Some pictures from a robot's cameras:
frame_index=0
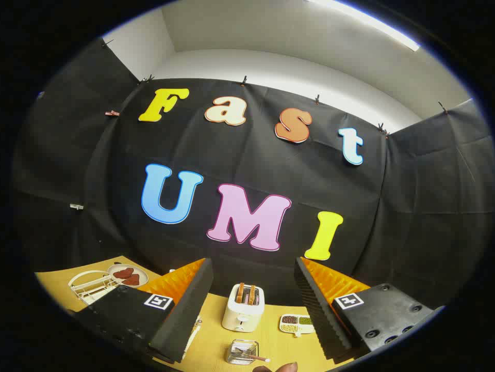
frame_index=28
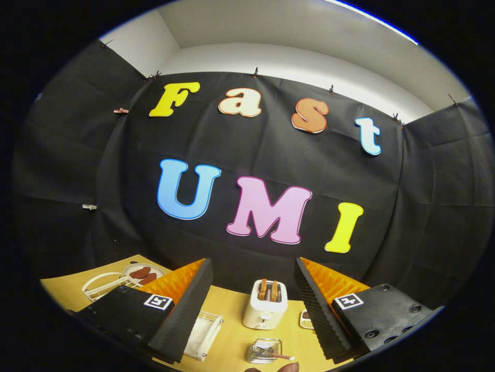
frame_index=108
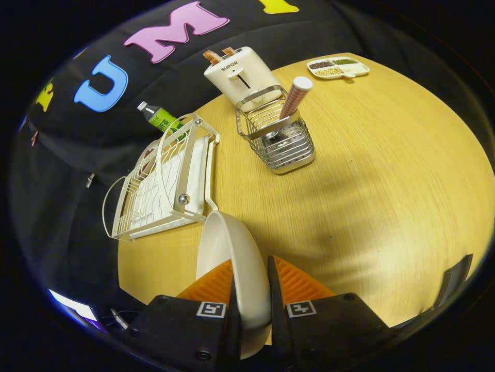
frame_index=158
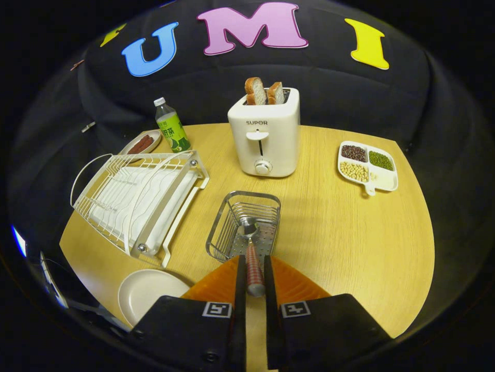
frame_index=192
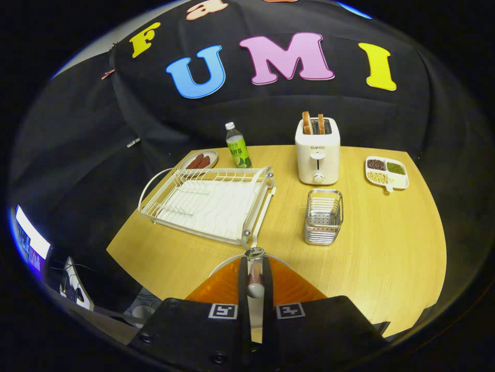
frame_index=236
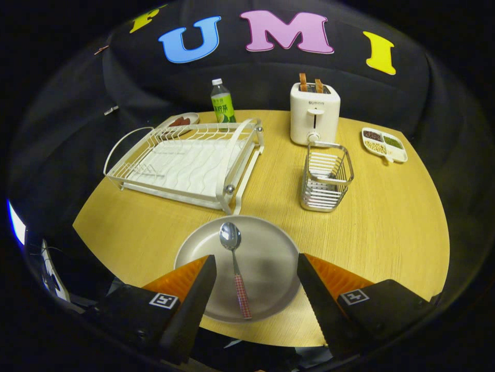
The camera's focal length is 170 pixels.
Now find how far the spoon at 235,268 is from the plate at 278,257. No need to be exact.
~71 millimeters
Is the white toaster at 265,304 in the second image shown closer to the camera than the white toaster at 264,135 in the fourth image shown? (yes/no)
No
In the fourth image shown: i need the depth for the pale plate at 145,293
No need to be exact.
~205 millimeters
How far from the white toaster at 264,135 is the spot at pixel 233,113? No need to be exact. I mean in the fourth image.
~76 millimeters
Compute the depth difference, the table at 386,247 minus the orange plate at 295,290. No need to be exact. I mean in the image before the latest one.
~181 millimeters
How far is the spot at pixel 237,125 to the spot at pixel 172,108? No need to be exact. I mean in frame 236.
~665 millimeters
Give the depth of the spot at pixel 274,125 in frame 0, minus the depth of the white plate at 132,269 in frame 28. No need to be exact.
337 millimeters
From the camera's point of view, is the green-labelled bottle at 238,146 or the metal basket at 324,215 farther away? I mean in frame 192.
The green-labelled bottle
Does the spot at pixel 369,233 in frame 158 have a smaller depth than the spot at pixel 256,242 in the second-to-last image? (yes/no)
Yes
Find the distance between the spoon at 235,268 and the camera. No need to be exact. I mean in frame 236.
~237 millimeters
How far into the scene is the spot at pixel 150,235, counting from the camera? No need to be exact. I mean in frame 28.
~778 millimeters
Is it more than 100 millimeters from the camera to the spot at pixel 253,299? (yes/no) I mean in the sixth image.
Yes
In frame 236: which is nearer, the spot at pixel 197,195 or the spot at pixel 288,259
The spot at pixel 288,259
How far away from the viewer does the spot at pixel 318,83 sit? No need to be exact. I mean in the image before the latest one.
~532 millimeters
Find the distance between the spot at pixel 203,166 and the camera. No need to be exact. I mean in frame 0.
~818 millimeters
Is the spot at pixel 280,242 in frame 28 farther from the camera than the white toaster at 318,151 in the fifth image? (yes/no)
Yes
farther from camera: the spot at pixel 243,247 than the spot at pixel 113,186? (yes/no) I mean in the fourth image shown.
No
